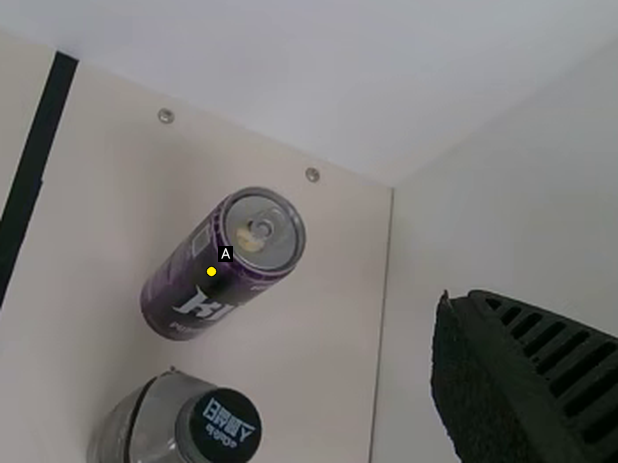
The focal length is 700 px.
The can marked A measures 5 cm across.
